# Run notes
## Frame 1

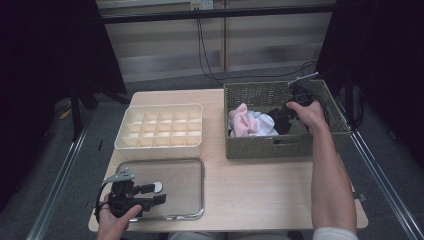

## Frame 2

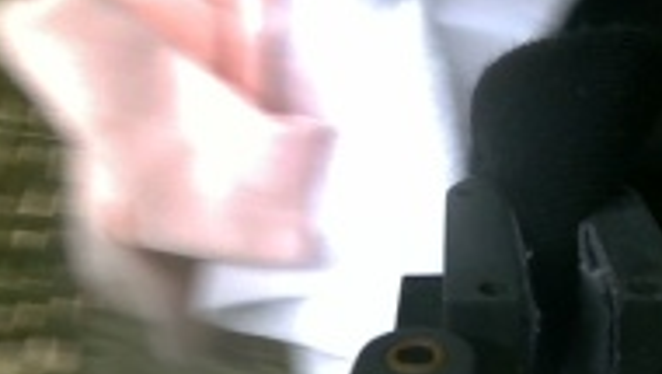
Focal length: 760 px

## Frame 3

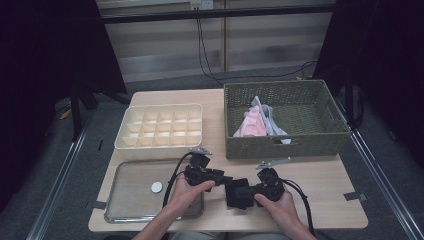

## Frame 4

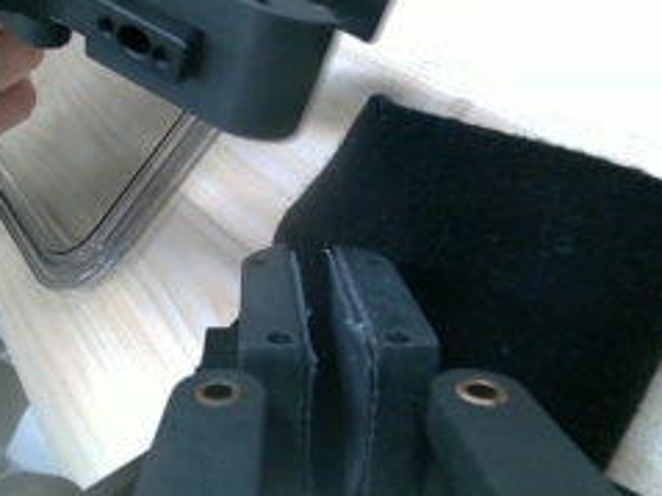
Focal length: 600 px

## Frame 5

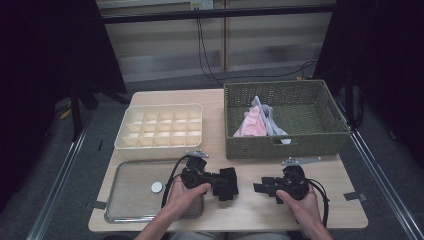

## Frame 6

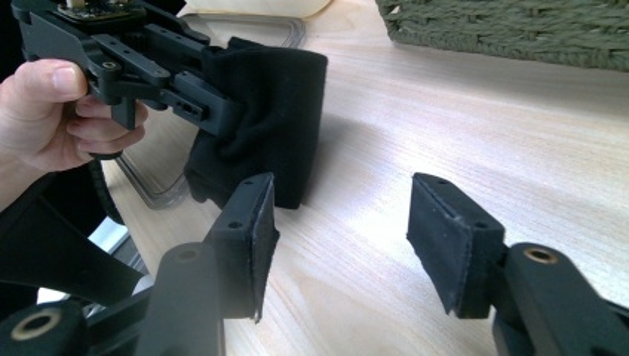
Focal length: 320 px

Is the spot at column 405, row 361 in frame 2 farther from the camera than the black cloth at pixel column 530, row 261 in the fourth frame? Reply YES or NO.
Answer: NO
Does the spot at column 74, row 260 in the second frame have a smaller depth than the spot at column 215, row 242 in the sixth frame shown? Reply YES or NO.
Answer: NO
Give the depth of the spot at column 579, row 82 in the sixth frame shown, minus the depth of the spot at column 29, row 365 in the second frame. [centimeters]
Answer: -12.2 cm
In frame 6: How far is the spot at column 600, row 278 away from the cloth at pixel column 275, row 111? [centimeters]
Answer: 14.7 cm
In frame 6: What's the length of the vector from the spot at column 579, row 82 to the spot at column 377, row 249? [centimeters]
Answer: 11.7 cm
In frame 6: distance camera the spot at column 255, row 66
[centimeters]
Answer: 15.6 cm
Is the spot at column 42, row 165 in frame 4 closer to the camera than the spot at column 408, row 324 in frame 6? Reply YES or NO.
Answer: NO
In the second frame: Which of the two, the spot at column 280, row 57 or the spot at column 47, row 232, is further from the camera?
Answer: the spot at column 47, row 232
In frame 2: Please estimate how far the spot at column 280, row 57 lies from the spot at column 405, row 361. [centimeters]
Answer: 11.9 cm
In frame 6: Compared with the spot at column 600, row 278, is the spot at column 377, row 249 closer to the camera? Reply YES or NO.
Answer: NO
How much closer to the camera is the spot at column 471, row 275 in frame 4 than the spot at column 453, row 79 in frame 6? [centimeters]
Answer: 8.3 cm
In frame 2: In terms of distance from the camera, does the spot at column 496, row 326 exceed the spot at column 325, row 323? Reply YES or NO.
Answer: NO
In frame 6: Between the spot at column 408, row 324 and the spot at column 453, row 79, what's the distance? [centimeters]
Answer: 12.9 cm
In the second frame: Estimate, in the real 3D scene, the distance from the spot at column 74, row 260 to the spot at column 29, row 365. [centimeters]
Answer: 3.6 cm
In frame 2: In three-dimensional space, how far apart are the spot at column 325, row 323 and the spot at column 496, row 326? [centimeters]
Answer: 11.6 cm
